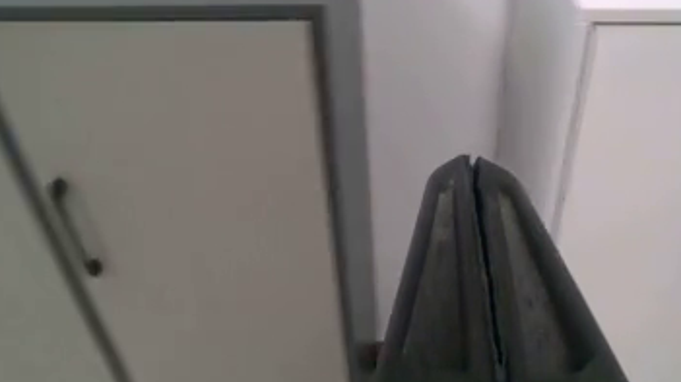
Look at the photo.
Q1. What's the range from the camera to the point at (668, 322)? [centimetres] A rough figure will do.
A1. 60 centimetres.

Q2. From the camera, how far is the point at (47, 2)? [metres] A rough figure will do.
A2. 0.46 metres.

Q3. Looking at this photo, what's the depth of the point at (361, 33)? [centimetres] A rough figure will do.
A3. 73 centimetres.

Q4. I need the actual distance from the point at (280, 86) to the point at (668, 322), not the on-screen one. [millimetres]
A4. 436 millimetres.

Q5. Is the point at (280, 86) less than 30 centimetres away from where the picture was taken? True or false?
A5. False.

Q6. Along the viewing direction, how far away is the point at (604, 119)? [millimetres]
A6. 455 millimetres.

